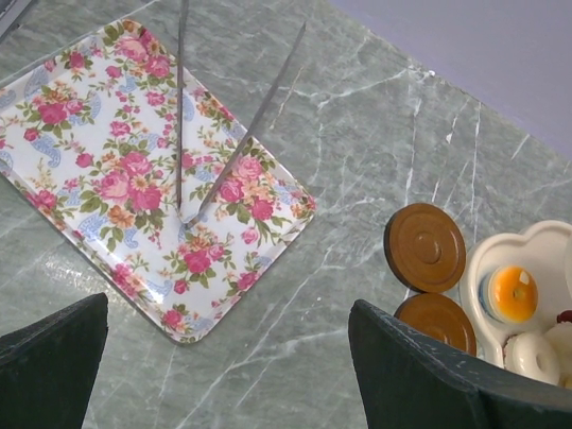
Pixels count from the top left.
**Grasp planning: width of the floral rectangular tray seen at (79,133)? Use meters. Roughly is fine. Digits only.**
0.30

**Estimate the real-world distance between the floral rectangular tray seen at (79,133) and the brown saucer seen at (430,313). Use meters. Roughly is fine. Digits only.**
0.42

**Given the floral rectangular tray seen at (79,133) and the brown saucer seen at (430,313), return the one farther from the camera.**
brown saucer

